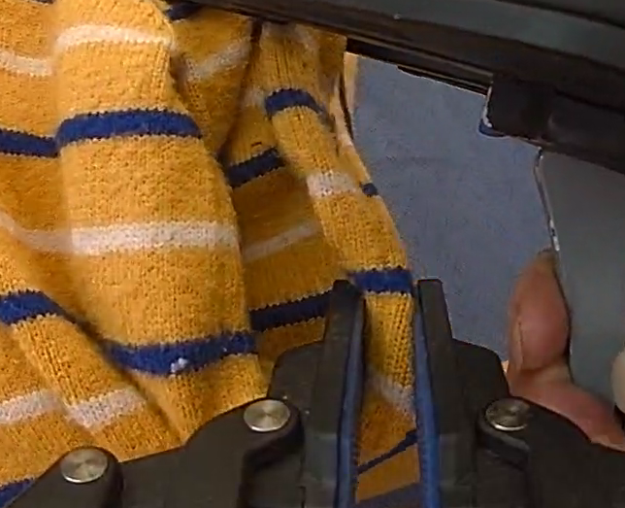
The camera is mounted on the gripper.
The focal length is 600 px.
depth from camera for the surface at (374, 287)
Answer: 12.1 cm
Can you tell me which is farther away, the surface at (377, 74) or the surface at (98, 423)?
Answer: the surface at (377, 74)
Please give distance of the surface at (147, 352) from the surface at (504, 10).
Answer: 8.6 cm
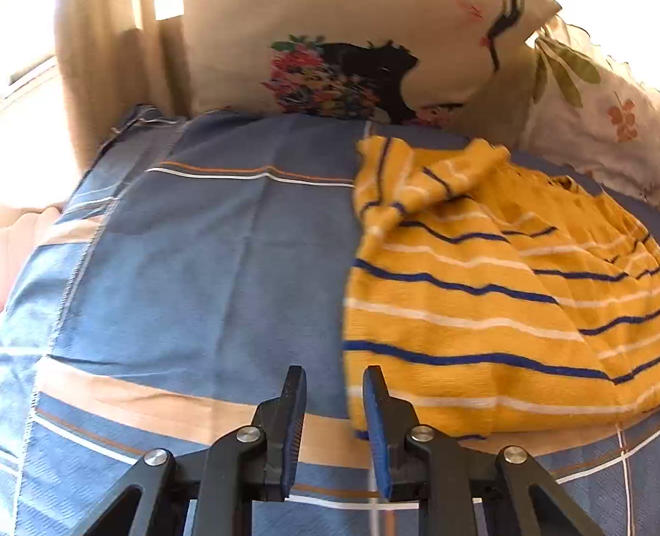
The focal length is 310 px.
depth from camera for the surface at (301, 187)
Answer: 25.7 cm
Can you tell me which is farther away, the surface at (509, 268) or the surface at (414, 218)?
Answer: the surface at (414, 218)
Please give distance of the surface at (414, 218) from the surface at (376, 87).
Answer: 18.9 cm
